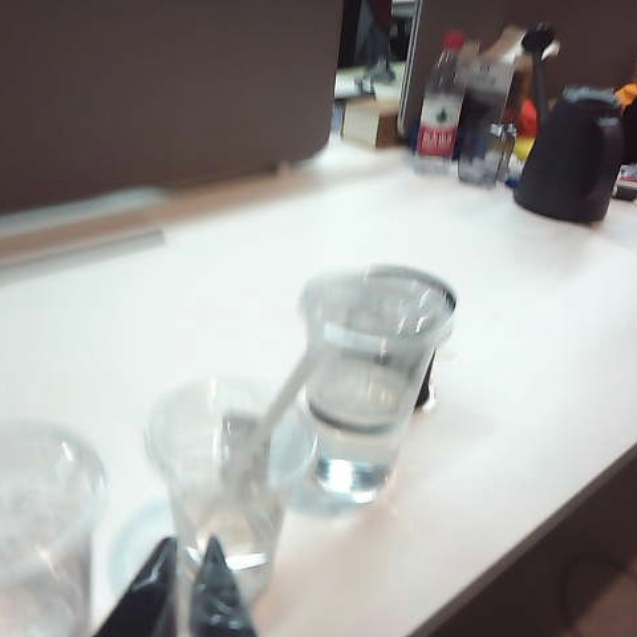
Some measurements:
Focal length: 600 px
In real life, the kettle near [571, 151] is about 7.5 inches long.
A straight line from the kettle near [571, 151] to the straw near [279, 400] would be 29.5 inches long.
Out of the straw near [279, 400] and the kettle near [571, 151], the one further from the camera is the kettle.
